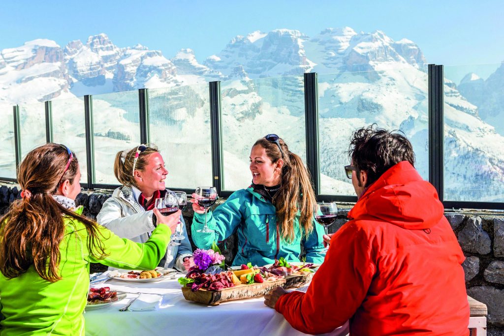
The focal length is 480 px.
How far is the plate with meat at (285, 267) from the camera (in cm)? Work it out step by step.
Endpoints: (259, 267), (317, 268)
Physical span ≈ 29.6 cm
Span in the image = √((317 - 259)² + (268 - 267)²) = 58 px
Depth = focal length × physical span / span in the image = 480 × 29.6 / 58 = 245.0 cm
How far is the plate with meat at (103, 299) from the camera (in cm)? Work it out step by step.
Endpoints: (87, 299), (126, 295)
Physical span ≈ 17.7 cm
Span in the image = √((126 - 87)² + (299 - 295)²) = 39 px
Depth = focal length × physical span / span in the image = 480 × 17.7 / 39 = 217.8 cm
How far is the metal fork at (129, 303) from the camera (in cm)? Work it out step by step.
Endpoints: (120, 311), (137, 297)
Physical span ≈ 10.0 cm
Span in the image = √((137 - 120)² + (311 - 297)²) = 22 px
Depth = focal length × physical span / span in the image = 480 × 10.0 / 22 = 218.2 cm
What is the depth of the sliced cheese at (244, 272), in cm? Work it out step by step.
Endpoints: (233, 272), (252, 270)
Physical span ≈ 9.3 cm
Span in the image = √((252 - 233)² + (272 - 270)²) = 19 px
Depth = focal length × physical span / span in the image = 480 × 9.3 / 19 = 234.9 cm
